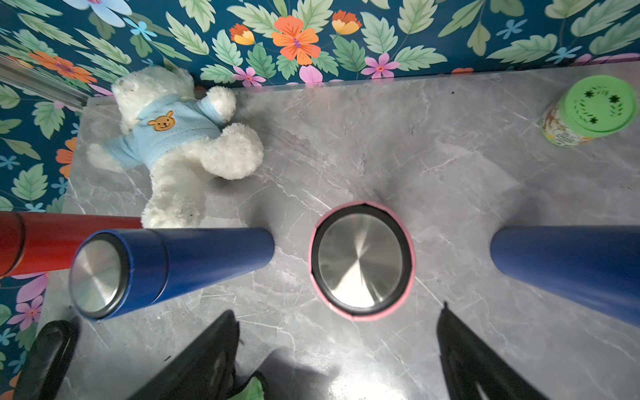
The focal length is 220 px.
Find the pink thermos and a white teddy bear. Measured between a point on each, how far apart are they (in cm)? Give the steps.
Pink thermos: pixel (362, 260), depth ≈ 12.7 cm
White teddy bear: pixel (172, 138), depth ≈ 33.9 cm
Difference across the image ≈ 28.1 cm
Depth difference = 33.9 - 12.7 = 21.2 cm
Distance = √(difference across the image² + depth difference²) = √(28.1² + 21.2²) = 35.2 cm
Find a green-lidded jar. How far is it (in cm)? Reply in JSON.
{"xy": [595, 107], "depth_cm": 26.4}
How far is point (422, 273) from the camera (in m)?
0.324
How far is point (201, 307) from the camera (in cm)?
39.1
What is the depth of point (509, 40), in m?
0.296
